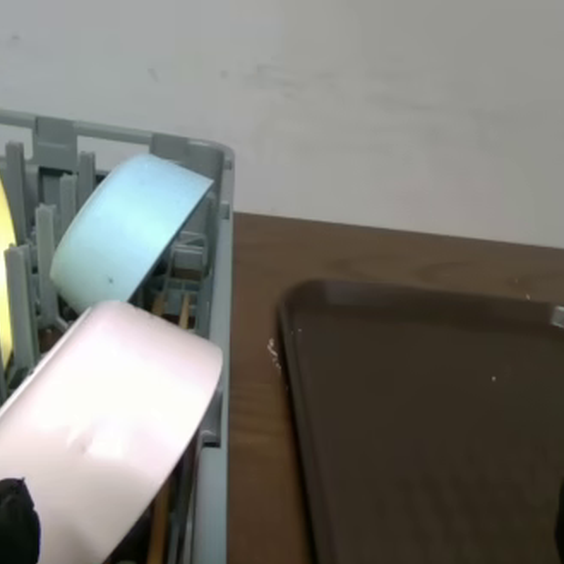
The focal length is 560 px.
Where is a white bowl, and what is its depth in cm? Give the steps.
Location: (88, 434)
Endpoints: (15, 391), (148, 505)
Size in the image = √((148 − 15)² + (505 − 391)²) = 175 px
Real size ≈ 5.4 cm
Depth = focal length × real size ÷ size in the image = 560 × 5.4 ÷ 175 = 17.3 cm
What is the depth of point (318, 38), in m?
0.524
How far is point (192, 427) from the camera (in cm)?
17.0
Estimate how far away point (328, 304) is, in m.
0.469
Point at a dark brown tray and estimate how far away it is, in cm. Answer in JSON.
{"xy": [468, 395], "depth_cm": 39.7}
